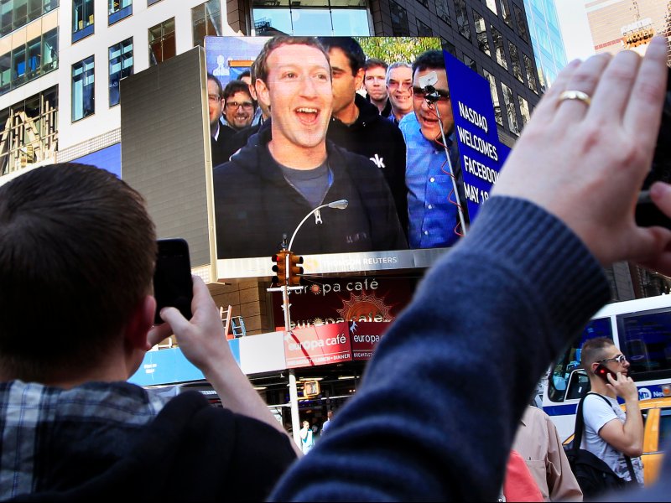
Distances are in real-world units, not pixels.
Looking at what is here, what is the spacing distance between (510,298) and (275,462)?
720mm

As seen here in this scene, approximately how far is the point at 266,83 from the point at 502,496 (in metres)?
26.9

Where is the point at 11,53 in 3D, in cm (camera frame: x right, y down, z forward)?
(-1805, -1104, 3794)

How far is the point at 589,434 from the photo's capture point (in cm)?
506

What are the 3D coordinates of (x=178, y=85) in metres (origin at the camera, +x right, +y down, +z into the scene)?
(-6.89, -7.30, 29.88)

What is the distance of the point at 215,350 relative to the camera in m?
1.60

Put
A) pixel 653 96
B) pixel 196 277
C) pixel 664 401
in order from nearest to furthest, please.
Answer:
pixel 653 96 → pixel 196 277 → pixel 664 401

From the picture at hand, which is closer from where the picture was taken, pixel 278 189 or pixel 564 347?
pixel 564 347

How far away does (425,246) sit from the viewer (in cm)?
2866

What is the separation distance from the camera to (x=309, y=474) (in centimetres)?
69

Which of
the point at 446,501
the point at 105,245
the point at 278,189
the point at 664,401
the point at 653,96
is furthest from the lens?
the point at 278,189

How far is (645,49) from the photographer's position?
91 cm

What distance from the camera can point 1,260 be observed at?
1.23m

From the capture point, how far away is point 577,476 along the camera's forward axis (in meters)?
4.60

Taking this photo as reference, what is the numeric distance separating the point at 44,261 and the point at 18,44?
42197mm

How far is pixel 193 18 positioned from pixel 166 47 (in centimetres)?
193

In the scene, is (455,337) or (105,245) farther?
(105,245)

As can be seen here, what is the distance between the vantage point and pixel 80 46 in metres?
35.3

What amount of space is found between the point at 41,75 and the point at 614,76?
131 feet

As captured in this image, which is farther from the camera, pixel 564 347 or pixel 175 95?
pixel 175 95

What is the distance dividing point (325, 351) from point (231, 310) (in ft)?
23.5

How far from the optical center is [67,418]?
1.16 m

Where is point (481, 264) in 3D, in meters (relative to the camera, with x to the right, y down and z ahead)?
(0.15, 0.01, 0.70)
